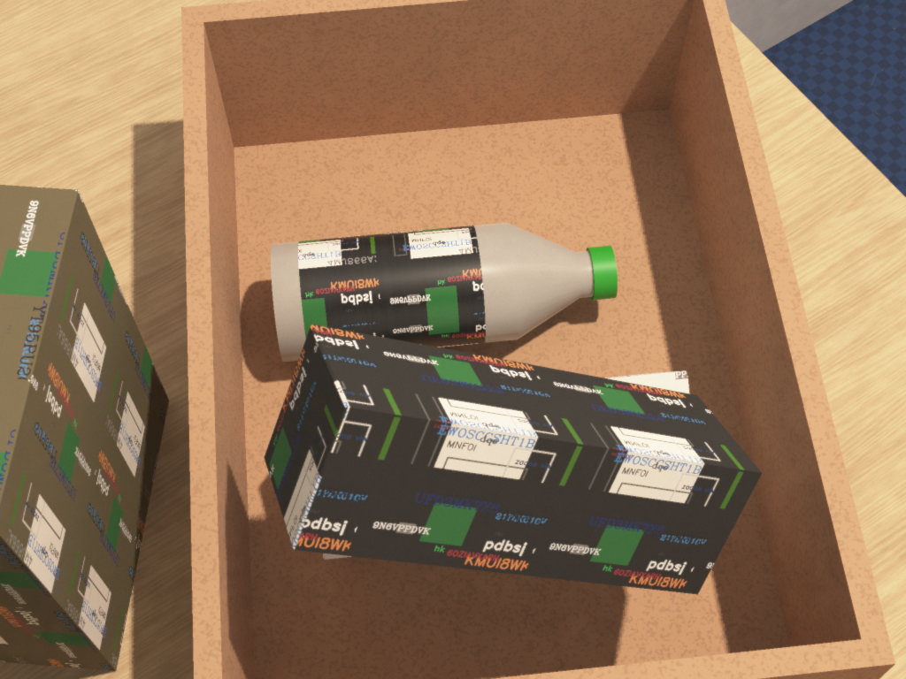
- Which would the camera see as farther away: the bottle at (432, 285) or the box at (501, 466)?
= bottle
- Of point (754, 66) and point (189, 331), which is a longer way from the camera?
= point (754, 66)
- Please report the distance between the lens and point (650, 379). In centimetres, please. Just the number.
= 68.4
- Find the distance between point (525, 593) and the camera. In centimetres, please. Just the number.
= 72.9
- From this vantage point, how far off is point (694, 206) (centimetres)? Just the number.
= 83.3
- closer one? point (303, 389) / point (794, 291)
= point (303, 389)
